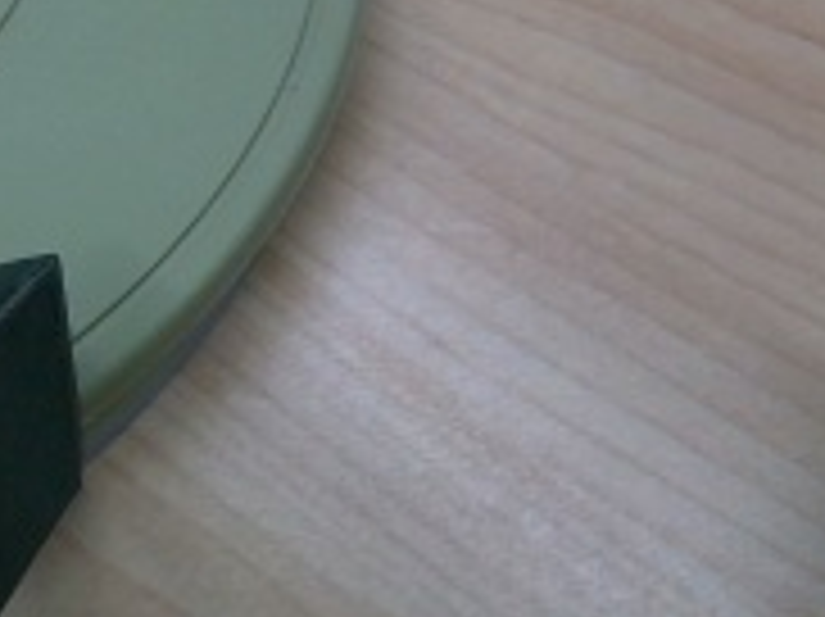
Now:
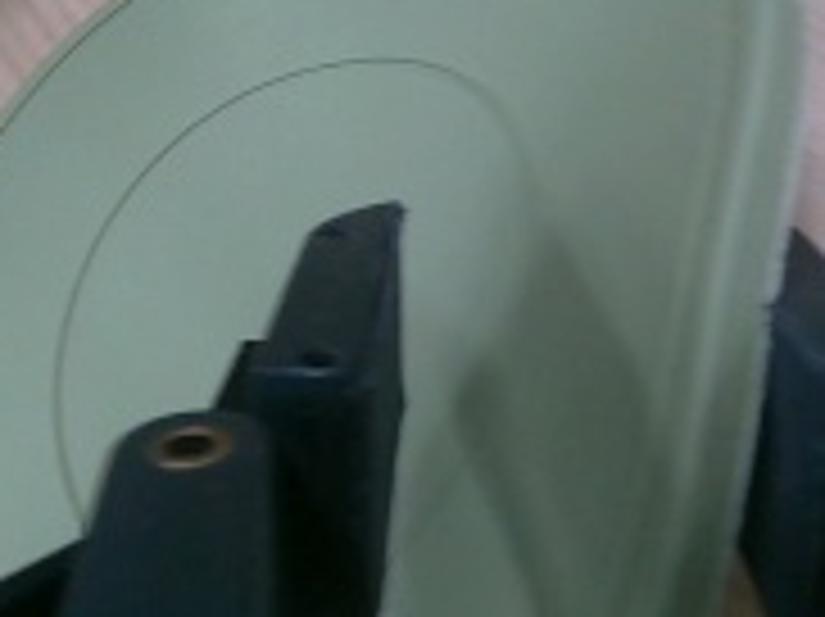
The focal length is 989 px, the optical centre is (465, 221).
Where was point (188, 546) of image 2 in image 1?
on the gripper
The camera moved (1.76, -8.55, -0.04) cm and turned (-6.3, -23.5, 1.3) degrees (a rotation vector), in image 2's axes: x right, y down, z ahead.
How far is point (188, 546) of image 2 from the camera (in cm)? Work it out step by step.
Same point in image 1: it moves with the camera, so can't triangulate
Estimated depth: about 5.9 cm
